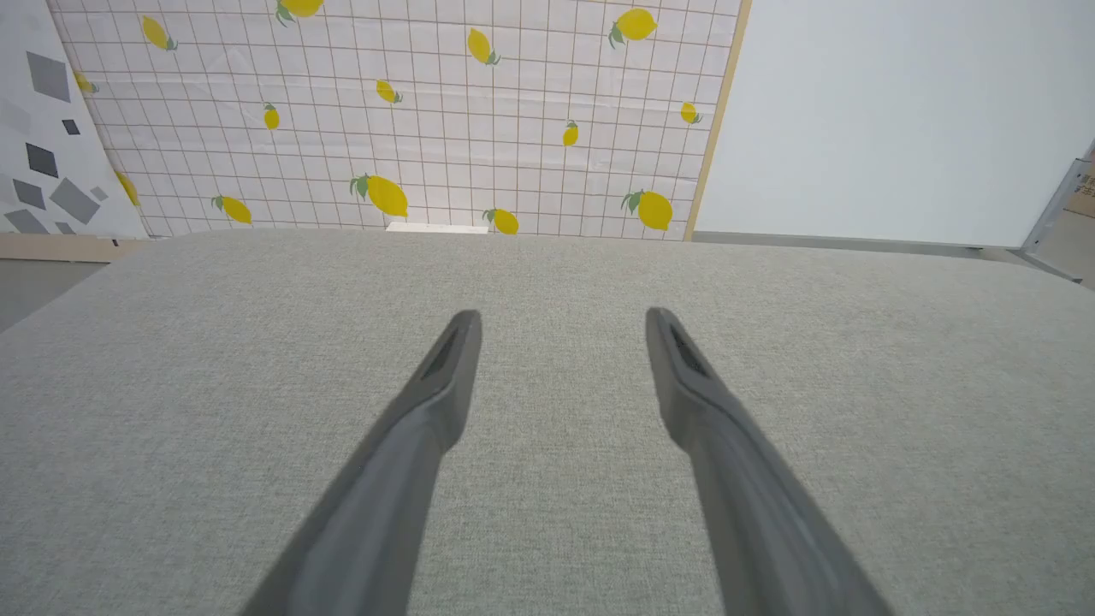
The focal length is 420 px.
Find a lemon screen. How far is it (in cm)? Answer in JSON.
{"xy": [427, 128], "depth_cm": 83.4}
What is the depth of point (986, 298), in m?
0.382
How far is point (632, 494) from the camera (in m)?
0.191
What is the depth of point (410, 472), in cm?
6.8
